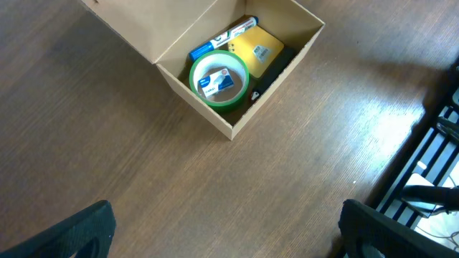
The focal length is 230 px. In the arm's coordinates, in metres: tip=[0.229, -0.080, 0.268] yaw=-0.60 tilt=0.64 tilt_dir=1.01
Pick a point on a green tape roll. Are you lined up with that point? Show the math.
Green tape roll: pixel (219, 58)
Spot straight below the gripper: (234, 182)
Gap right in the image ≈ -0.025 m
Gap up in the image ≈ 0.192 m
Image right, in the arm's axes = (cos(yaw), sin(yaw)) = (cos(-0.60), sin(-0.60)) = (0.825, -0.565)
Image up, in the arm's axes = (-sin(yaw), cos(yaw)) = (0.565, 0.825)
Move = gap right · image right + gap up · image up = -0.025 · (0.825, -0.565) + 0.192 · (0.565, 0.825) = (0.088, 0.173) m
New position = tip + move = (0.229, -0.080) + (0.088, 0.173) = (0.317, 0.093) m
Distance to move = √(0.088² + 0.173²) = 0.194 m
Lined up (within 0.02 m)? 0.194 ≥ 0.02, so no
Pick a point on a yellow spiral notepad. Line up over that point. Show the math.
Yellow spiral notepad: pixel (255, 46)
Spot straight below the gripper: (234, 182)
Gap right in the image ≈ 0.035 m
Gap up in the image ≈ 0.226 m
Image right, in the arm's axes = (cos(yaw), sin(yaw)) = (cos(-0.60), sin(-0.60)) = (0.825, -0.565)
Image up, in the arm's axes = (-sin(yaw), cos(yaw)) = (0.565, 0.825)
Move = gap right · image right + gap up · image up = 0.035 · (0.825, -0.565) + 0.226 · (0.565, 0.825) = (0.157, 0.167) m
New position = tip + move = (0.229, -0.080) + (0.157, 0.167) = (0.386, 0.087) m
Distance to move = √(0.157² + 0.167²) = 0.229 m
Lined up before moving (within 0.02 m)? 0.229 ≥ 0.02, so no
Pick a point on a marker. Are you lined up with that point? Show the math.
Marker: pixel (220, 40)
Spot straight below the gripper: (234, 182)
Gap right in the image ≈ -0.022 m
Gap up in the image ≈ 0.220 m
Image right, in the arm's axes = (cos(yaw), sin(yaw)) = (cos(-0.60), sin(-0.60)) = (0.825, -0.565)
Image up, in the arm's axes = (-sin(yaw), cos(yaw)) = (0.565, 0.825)
Move = gap right · image right + gap up · image up = -0.022 · (0.825, -0.565) + 0.220 · (0.565, 0.825) = (0.106, 0.194) m
New position = tip + move = (0.229, -0.080) + (0.106, 0.194) = (0.335, 0.114) m
Distance to move = √(0.106² + 0.194²) = 0.221 m
Lined up (within 0.02 m)? 0.221 ≥ 0.02, so no
